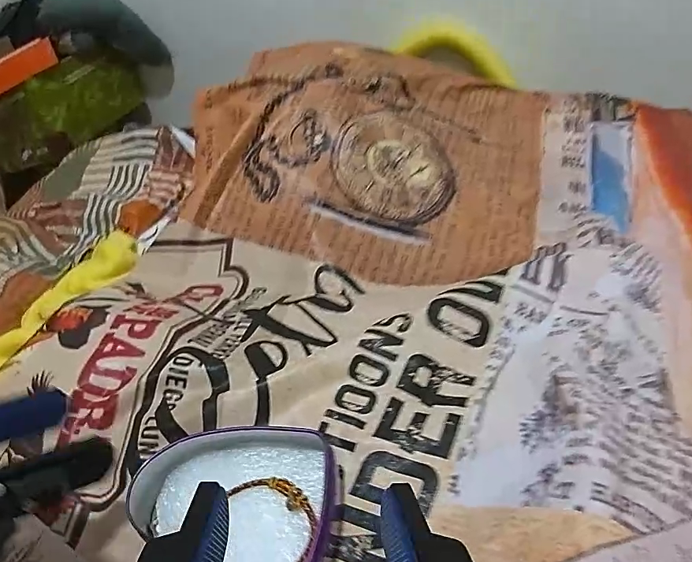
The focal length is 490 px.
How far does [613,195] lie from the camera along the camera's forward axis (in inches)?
19.23

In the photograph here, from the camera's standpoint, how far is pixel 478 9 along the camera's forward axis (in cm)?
107.4

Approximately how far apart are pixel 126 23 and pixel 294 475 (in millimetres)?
1539

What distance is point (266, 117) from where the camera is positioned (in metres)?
0.494

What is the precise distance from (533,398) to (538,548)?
0.313 feet

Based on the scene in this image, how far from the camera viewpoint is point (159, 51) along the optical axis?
142.7 centimetres

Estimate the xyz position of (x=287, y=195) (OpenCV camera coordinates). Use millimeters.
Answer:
(-55, -83, 466)

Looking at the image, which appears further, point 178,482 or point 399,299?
point 399,299

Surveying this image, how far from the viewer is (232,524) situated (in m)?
0.196

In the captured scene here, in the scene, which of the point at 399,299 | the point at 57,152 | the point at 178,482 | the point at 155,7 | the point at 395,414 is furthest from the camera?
the point at 155,7

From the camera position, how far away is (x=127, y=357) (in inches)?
11.38

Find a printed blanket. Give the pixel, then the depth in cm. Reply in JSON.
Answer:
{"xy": [551, 410], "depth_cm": 23.5}

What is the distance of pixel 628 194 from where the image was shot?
1.588 feet

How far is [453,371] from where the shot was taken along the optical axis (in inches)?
10.66

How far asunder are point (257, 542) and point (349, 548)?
4.5cm

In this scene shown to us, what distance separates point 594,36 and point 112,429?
4.198 feet

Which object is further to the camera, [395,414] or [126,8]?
[126,8]

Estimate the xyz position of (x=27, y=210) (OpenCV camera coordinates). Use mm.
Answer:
(-706, -195, 927)
